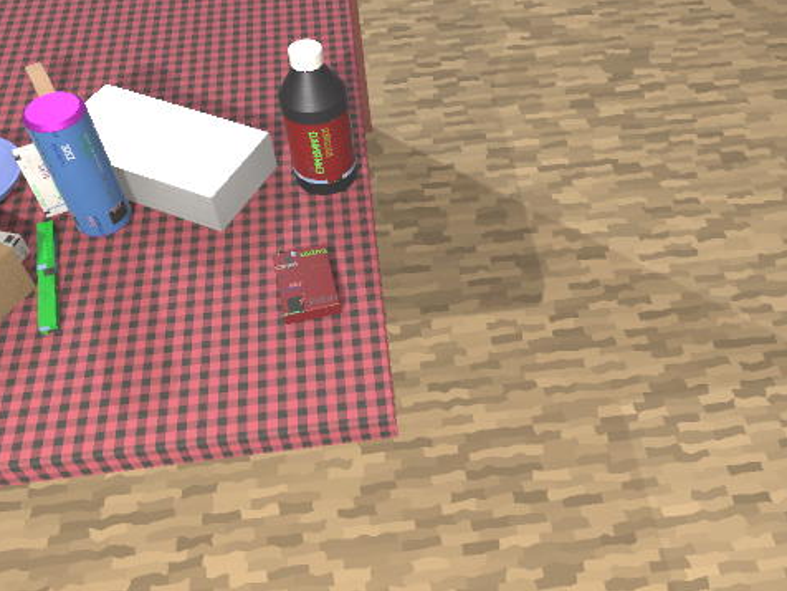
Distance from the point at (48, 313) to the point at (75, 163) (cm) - 13 centimetres
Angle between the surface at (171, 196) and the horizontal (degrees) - 90°
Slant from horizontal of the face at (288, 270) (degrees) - 0°
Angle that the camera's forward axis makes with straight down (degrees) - 40°
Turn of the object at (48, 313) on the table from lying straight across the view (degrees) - 75°
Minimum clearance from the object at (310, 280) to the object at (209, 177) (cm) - 7 centimetres
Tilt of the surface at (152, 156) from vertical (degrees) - 90°
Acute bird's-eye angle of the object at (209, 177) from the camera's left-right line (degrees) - 27°
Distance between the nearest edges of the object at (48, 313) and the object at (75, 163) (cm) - 2 centimetres
